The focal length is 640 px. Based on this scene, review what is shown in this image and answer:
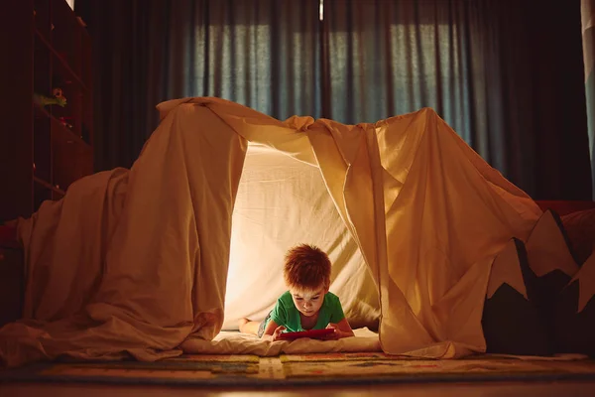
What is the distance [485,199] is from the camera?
2.18m

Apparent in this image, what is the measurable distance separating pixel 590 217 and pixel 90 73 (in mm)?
3150

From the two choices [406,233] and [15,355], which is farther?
[406,233]

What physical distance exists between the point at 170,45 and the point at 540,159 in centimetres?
268

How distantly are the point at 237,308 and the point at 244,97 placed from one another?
1.94m

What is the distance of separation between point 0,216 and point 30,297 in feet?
2.33

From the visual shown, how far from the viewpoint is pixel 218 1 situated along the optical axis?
4.43 meters

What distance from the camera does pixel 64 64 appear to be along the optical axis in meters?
3.56

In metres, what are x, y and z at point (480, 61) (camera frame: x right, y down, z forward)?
(1.29, -0.97, 4.52)

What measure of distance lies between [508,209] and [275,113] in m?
2.43

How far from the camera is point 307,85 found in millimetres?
4406

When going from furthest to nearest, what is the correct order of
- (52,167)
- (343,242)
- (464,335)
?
(52,167), (343,242), (464,335)

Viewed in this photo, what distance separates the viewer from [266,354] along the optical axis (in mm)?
1919

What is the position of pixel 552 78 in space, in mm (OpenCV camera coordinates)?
(1796, -840, 4488)

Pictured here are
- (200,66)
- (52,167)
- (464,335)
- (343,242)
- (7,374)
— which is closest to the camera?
(7,374)

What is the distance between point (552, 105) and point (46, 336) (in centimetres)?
381

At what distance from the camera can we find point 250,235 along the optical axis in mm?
2879

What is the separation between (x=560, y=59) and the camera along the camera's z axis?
4.49m

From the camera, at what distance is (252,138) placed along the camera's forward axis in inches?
87.3

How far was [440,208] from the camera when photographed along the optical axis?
7.03 ft

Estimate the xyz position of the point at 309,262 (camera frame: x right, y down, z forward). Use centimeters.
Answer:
(4, 23, 226)

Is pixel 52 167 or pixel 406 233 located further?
pixel 52 167

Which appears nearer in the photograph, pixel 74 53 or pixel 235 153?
pixel 235 153
